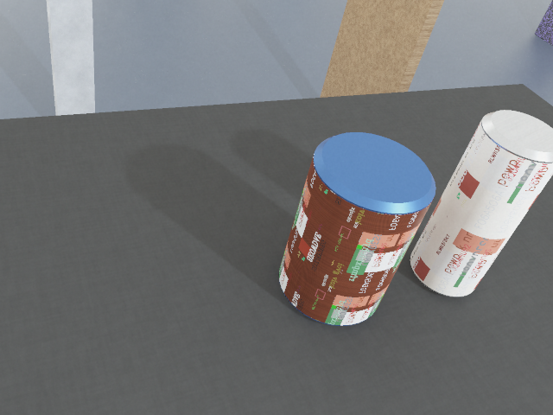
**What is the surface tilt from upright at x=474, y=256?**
Approx. 0 degrees.

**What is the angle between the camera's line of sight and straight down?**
Approx. 50 degrees.

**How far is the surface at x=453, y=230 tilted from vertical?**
Approx. 0 degrees.

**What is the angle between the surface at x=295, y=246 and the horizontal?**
Approx. 90 degrees.

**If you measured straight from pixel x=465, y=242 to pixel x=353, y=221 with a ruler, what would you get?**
Approx. 0.108 m.

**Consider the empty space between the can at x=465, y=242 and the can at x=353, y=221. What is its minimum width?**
Approx. 0.033 m.

